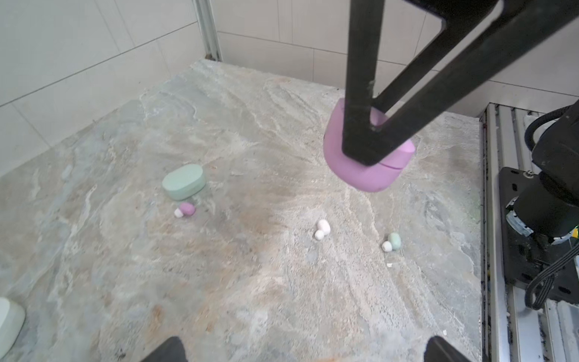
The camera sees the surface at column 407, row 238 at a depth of 30 cm.
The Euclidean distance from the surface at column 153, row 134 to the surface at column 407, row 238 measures 45 cm.
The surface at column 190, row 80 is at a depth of 63 cm.
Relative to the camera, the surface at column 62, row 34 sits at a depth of 49 cm.
